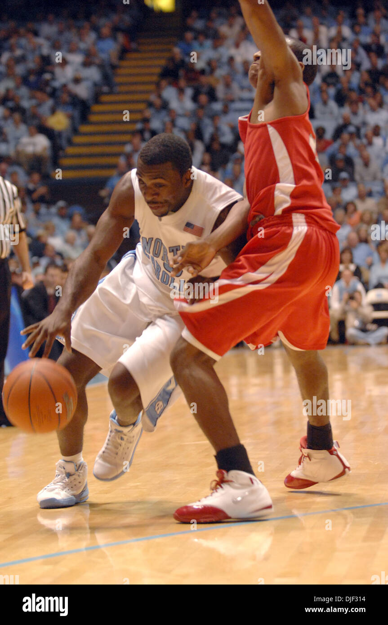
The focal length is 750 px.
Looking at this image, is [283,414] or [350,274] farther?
[350,274]

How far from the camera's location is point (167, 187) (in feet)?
9.95

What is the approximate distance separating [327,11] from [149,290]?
1319 cm

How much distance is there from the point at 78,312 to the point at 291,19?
12.7 m

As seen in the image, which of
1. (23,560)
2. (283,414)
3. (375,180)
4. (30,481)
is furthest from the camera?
(375,180)

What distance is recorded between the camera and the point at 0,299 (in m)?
5.53

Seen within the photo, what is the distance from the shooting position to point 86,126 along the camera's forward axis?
47.3 ft

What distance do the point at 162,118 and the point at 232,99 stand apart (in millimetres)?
1332

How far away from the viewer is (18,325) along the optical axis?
6.62m

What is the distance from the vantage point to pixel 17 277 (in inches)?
322

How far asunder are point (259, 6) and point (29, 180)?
1057 centimetres

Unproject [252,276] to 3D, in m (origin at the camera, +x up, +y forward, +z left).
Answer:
(0.14, 2.81, -0.22)

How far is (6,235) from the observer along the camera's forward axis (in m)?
5.32

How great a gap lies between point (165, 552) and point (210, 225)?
53.8 inches

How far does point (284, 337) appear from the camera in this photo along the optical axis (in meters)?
3.25

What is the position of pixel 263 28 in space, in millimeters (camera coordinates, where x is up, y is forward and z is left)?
(1048, 2748, -255)

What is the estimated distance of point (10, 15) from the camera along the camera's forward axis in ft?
54.1

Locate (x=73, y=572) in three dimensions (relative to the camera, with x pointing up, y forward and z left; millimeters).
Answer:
(-795, 2279, 367)

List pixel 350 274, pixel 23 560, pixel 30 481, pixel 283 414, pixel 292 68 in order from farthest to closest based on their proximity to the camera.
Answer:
1. pixel 350 274
2. pixel 283 414
3. pixel 30 481
4. pixel 292 68
5. pixel 23 560

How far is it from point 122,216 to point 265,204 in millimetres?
662

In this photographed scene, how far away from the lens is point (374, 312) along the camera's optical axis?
10242mm

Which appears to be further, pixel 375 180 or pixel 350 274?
pixel 375 180
